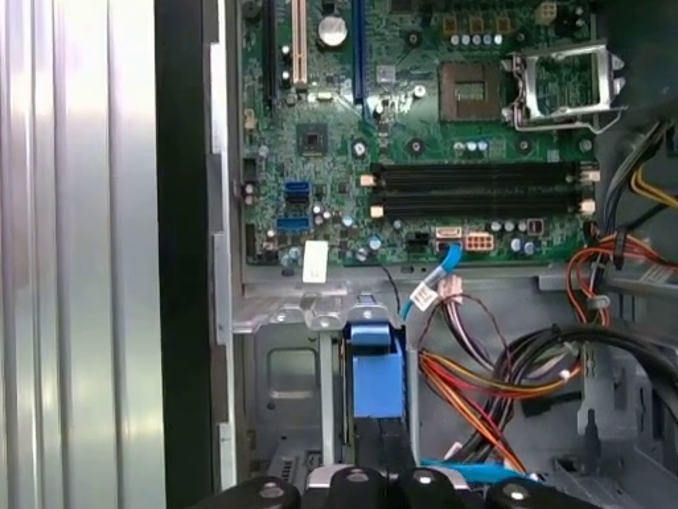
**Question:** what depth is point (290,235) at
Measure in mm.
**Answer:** The range from the camera to point (290,235) is 359 mm.

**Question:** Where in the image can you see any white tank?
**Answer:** No white tank in view, so I can't say.

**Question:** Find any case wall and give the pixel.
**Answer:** (224,273)

